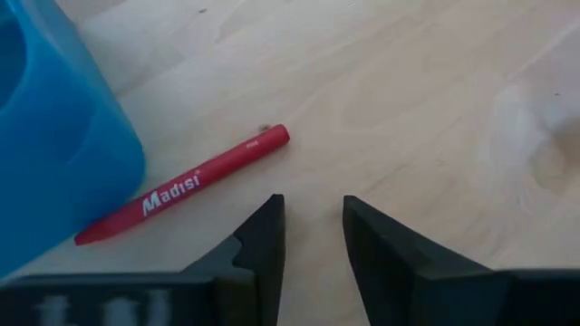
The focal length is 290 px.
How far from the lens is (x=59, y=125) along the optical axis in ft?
0.24

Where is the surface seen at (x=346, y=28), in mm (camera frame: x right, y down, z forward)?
(30, -70, 153)

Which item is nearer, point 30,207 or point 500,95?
point 30,207

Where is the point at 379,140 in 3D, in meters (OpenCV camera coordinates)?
(0.041, -0.009, 0.132)

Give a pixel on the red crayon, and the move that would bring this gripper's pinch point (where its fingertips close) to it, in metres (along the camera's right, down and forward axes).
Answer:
(186, 185), offset (-0.051, -0.009, 0.005)

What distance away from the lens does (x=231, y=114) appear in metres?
0.13

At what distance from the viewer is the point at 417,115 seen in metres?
0.14

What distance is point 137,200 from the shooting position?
0.11 m

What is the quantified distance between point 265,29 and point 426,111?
0.297 feet

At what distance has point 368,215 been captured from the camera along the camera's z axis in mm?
88

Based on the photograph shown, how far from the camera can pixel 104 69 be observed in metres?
0.14

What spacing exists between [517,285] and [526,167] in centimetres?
12.3

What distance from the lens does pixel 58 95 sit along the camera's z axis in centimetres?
7.0

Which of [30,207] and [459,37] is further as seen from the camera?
[459,37]

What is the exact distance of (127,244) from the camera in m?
0.11

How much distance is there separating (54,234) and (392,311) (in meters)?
0.11

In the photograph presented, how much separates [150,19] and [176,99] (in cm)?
4.9

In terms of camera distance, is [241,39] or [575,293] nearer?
[575,293]
